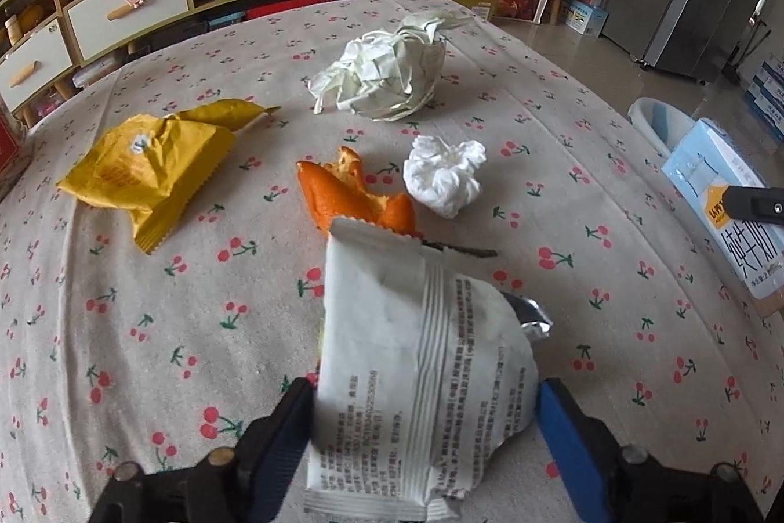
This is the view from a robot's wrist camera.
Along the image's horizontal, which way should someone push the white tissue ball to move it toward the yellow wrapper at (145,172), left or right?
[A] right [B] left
[B] left
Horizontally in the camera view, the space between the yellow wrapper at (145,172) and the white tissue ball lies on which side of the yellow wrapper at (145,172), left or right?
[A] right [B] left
[A] right
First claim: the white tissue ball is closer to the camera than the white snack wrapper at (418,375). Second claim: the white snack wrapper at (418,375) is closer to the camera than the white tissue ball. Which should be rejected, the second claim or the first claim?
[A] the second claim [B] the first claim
[B] the first claim
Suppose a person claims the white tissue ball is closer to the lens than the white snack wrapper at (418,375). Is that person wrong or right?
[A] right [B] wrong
[B] wrong
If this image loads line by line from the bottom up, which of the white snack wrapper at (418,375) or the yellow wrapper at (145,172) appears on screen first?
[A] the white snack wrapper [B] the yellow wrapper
[A] the white snack wrapper
